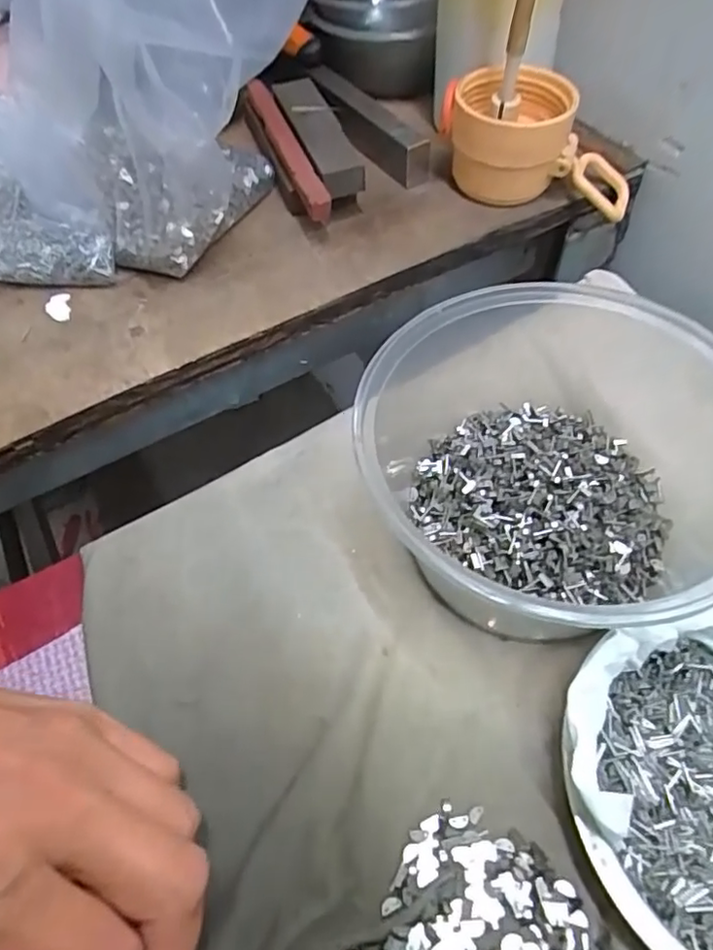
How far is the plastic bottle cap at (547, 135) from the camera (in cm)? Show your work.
Endpoints: (453, 179), (625, 179)
True size ~ 9.5 cm
Size in the image = 625 - 453 = 172 px
Focal length ~ 610 px
Depth = focal length * true size / size in the image = 610 * 9.5 / 172 = 33.7 cm
